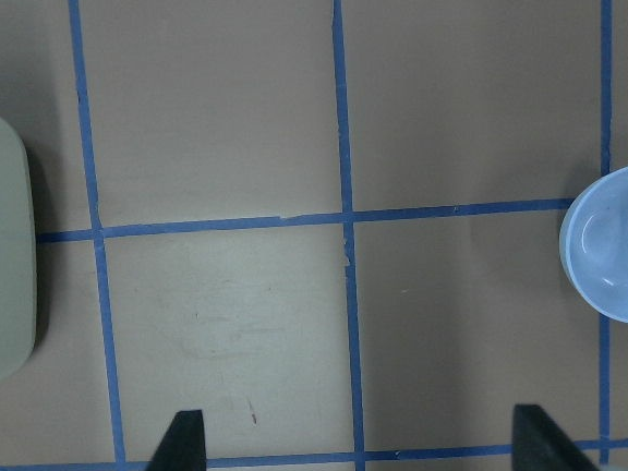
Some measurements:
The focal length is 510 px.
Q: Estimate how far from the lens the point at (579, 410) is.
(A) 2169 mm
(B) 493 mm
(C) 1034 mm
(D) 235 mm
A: (B)
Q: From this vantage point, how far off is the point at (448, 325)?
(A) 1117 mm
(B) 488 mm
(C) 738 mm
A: (B)
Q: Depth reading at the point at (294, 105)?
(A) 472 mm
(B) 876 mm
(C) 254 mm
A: (A)
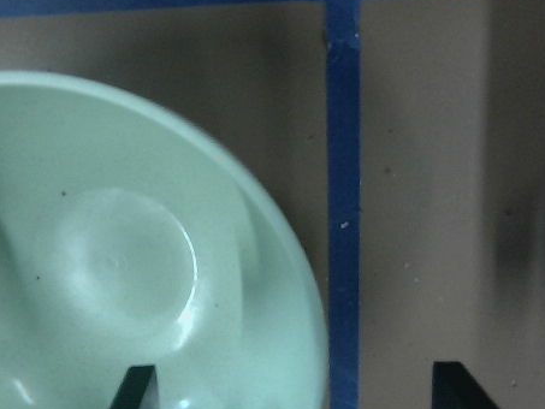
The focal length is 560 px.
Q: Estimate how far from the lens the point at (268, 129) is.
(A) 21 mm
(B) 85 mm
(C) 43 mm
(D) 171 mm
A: (D)
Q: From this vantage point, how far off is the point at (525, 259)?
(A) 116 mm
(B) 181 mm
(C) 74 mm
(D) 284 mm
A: (B)
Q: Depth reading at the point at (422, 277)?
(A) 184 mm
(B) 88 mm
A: (A)
